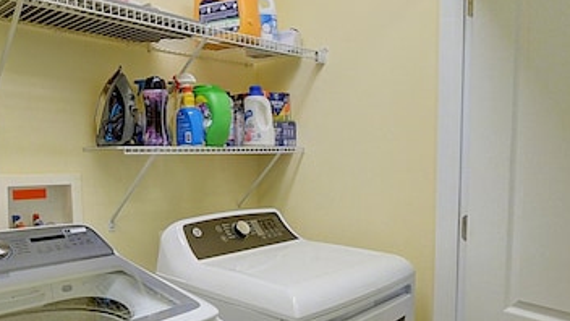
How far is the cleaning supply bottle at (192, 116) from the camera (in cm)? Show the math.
Edges: (190, 86), (190, 146)
Physical size ≈ 24.6 cm
Apparent size = 146 − 86 = 60 px
Focal length ≈ 460 px
Distance from the camera = focal length × physical size ÷ apparent size = 460 × 24.6 ÷ 60 = 188.6 cm
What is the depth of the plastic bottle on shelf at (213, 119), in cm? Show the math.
Edges: (208, 84), (222, 147)
Physical size ≈ 27.3 cm
Apparent size = √((222 − 208)² + (147 − 84)²) = 65 px
Distance from the camera = focal length × physical size ÷ apparent size = 460 × 27.3 ÷ 65 = 193.2 cm
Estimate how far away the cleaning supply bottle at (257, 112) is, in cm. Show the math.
Edges: (258, 85), (257, 146)
Physical size ≈ 29.5 cm
Apparent size = √((258 − 257)² + (146 − 85)²) = 61 px
Distance from the camera = focal length × physical size ÷ apparent size = 460 × 29.5 ÷ 61 = 222.5 cm
